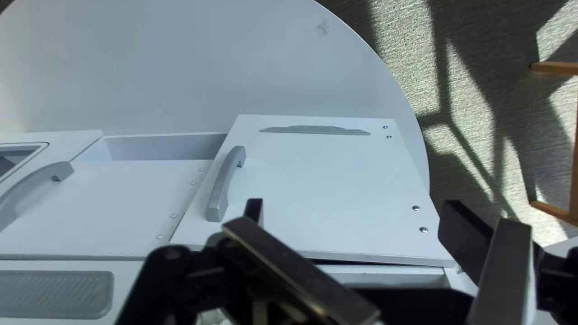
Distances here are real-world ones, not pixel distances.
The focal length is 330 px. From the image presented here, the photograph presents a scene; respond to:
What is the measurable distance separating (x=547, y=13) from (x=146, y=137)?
4.301ft

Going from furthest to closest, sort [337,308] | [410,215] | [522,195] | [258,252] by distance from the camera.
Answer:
[522,195], [410,215], [258,252], [337,308]

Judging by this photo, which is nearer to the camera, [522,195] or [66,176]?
[66,176]

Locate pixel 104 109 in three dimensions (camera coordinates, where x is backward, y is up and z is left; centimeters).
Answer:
(-61.3, 10.1, 34.4)

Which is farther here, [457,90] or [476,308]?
[457,90]

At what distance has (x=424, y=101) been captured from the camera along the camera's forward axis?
1.300 meters

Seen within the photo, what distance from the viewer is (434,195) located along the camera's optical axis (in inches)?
60.02

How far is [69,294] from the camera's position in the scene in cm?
27.7

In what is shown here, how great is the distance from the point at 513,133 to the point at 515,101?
0.143 meters

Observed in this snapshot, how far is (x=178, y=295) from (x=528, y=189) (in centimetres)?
175.8

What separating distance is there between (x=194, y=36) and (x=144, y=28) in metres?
0.085

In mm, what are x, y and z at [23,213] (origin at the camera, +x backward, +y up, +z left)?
(-379, -56, 305)

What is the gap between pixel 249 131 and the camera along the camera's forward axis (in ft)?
1.624

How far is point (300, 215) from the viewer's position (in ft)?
1.070

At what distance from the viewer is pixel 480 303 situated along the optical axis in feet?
0.286

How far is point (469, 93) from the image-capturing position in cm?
126.8

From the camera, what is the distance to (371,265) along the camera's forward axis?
11.49 inches

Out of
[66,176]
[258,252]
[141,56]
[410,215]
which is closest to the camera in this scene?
[258,252]

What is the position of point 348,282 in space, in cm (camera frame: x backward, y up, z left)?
(-29.6, -10.6, -5.2)

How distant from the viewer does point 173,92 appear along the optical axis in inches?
23.04

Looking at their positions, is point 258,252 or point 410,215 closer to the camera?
point 258,252

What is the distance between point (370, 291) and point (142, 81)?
0.601 metres

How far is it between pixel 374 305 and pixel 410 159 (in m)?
0.372
